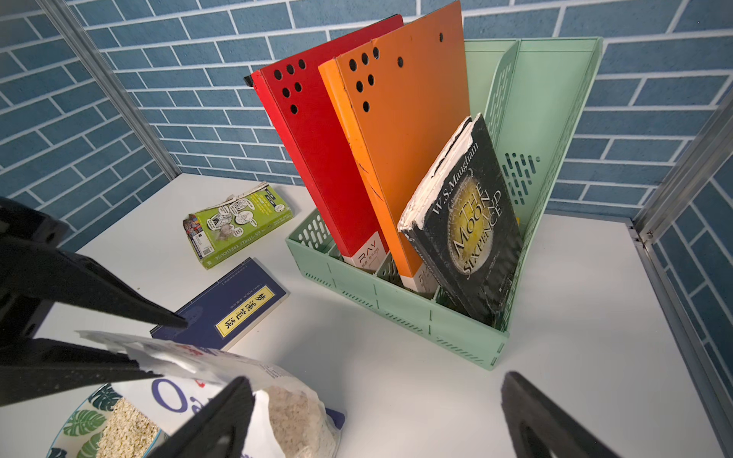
To aim directly at the red folder at 288,83, the end effector must shift, in its own camera frame, up.
The off-center distance of the orange folder at 398,83 from the gripper centerline is 2.5 cm to the right.
Measured sideways from the fingers, the position of the dark blue book is 23.1 cm to the left.
In the pointing direction, the distance still to close between the jaws and the red folder at 288,83 is 23.0 cm.
Depth-wise, along the approach, the orange folder at 398,83 lies in front of the fingers by 22.2 cm.
The approach depth from the fingertips to the dark blue book is about 28.6 cm.
Compared with the jaws, the red folder at 288,83 is off to the left.
